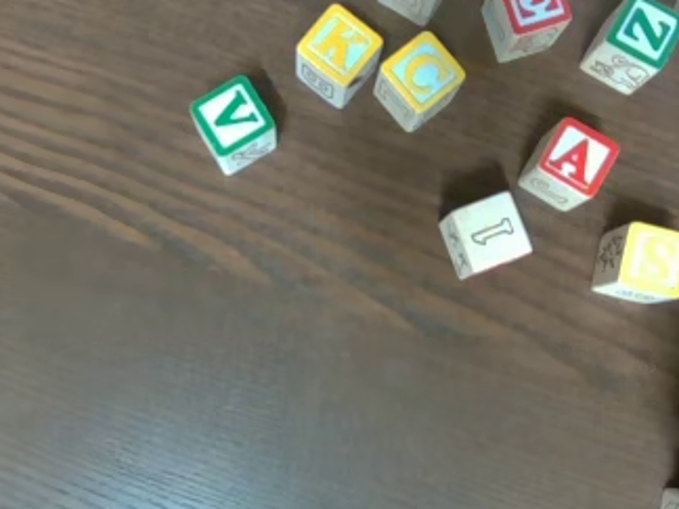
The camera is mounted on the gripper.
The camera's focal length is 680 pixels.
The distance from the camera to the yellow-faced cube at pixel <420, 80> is 314 mm.
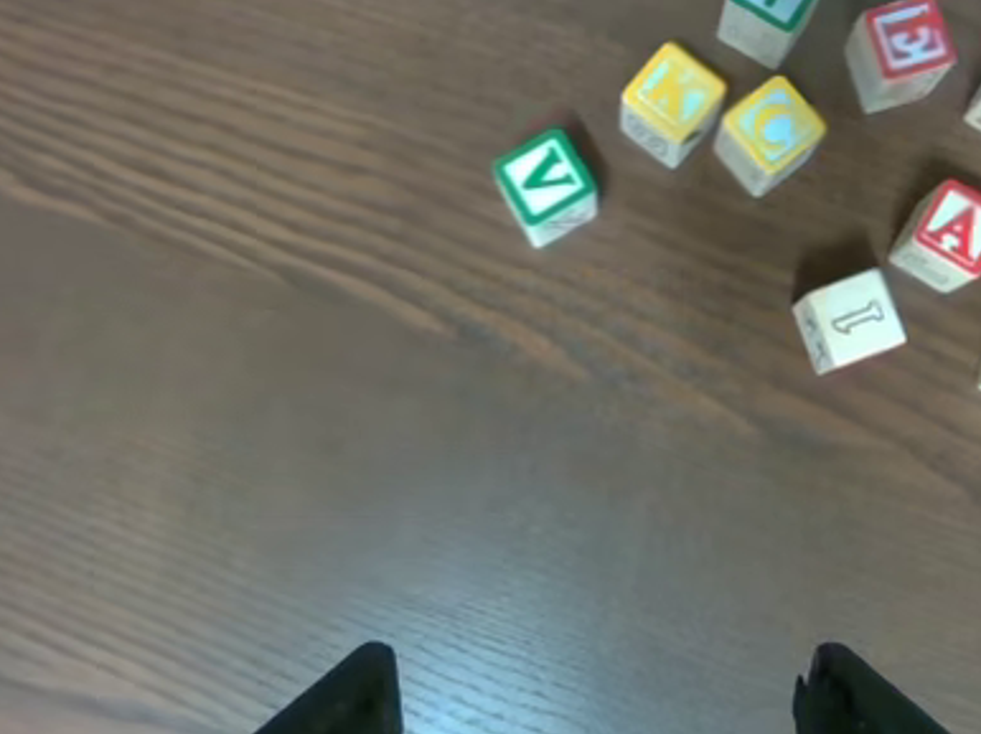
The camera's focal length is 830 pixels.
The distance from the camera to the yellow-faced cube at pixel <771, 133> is 316 mm.
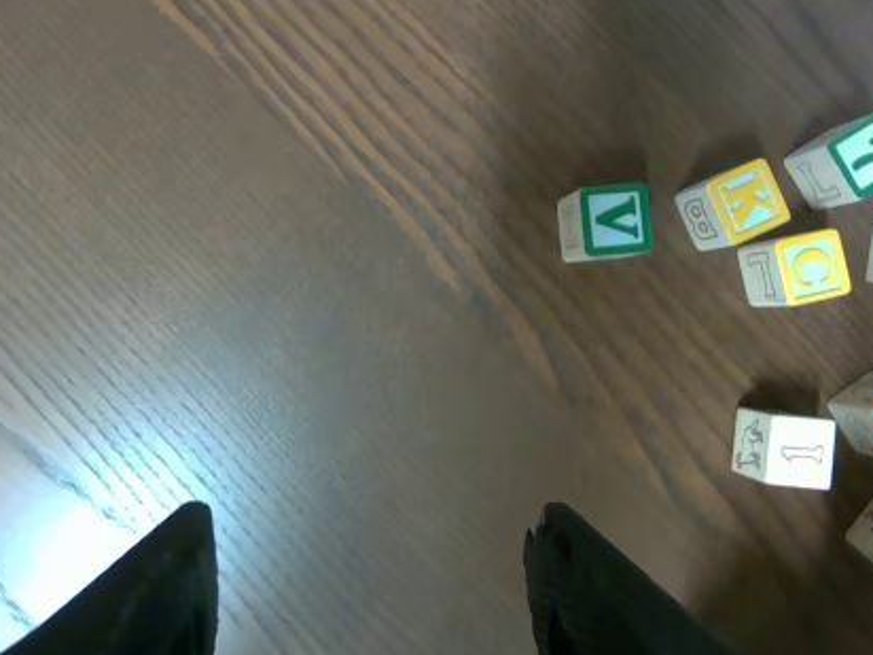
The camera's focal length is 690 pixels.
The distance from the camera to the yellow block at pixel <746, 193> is 300 mm.
